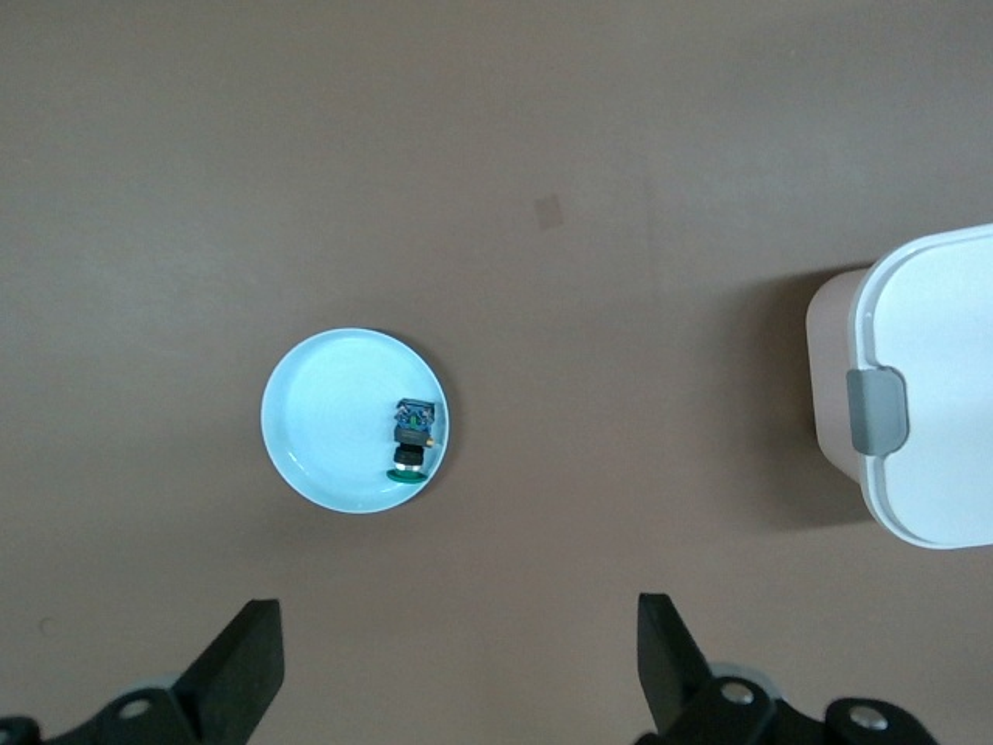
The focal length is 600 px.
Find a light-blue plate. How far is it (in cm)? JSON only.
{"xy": [332, 395], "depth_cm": 60.0}
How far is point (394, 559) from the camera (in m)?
0.623
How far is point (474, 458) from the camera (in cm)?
60.5
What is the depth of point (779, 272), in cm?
57.2
